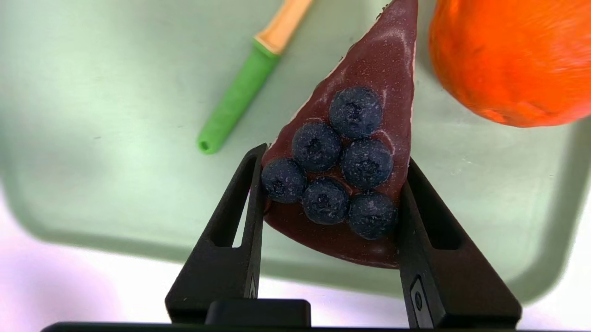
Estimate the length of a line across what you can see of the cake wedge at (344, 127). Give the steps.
Physical span: about 4.4 cm
Endpoints: (290, 121), (410, 135)
Span in pixels = sqrt((410 - 290)^2 + (135 - 121)^2) = 121 px
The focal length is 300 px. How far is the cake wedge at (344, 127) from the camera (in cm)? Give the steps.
Distance = focal length * physical span / span in pixels = 300 * 4.4 / 121 = 10.9 cm
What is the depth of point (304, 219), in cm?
11.7
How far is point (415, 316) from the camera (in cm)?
8.8
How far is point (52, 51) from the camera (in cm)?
19.9
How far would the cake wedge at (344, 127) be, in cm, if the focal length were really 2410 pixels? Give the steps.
Distance = focal length * physical span / span in pixels = 2410 * 4.4 / 121 = 87.6 cm
